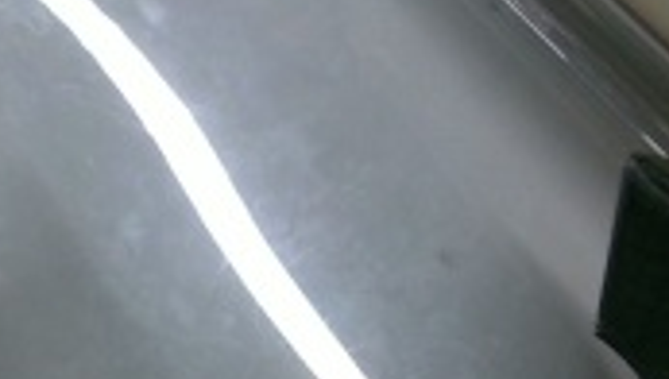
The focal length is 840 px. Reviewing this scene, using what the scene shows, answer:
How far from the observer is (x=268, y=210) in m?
0.114

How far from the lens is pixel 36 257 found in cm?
10.5

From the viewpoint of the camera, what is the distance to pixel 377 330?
0.357 feet

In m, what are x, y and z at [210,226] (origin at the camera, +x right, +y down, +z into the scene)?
(-0.017, 0.005, 0.111)

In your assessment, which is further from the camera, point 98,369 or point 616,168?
point 616,168

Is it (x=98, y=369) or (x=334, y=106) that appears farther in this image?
(x=334, y=106)

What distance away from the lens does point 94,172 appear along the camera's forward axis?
11.2cm

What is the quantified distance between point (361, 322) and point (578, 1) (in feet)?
0.204

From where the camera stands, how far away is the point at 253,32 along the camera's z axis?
0.414ft

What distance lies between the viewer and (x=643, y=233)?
8.8 centimetres

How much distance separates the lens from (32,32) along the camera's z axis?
0.120m

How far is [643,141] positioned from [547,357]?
0.119ft

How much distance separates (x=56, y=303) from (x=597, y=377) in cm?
6.8

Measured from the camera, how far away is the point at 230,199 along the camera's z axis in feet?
0.372

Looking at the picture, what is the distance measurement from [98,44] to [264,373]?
5.4cm

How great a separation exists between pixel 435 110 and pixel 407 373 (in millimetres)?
39

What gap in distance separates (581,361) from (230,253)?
46mm

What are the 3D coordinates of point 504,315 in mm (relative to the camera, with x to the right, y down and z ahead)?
(21, 16, 113)

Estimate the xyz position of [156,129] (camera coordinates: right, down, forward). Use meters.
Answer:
(-0.025, -0.008, 0.116)

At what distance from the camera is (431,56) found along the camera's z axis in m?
0.129
